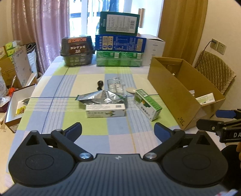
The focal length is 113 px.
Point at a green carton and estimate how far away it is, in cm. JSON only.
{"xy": [148, 104], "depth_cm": 36.2}
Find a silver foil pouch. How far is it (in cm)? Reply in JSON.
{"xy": [99, 99], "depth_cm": 39.1}
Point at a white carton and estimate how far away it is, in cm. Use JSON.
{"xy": [105, 110], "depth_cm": 35.0}
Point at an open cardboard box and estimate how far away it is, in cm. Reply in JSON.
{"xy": [170, 89], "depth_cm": 39.3}
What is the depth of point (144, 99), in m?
0.38
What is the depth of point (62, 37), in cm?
127.1
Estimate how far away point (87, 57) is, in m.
0.59
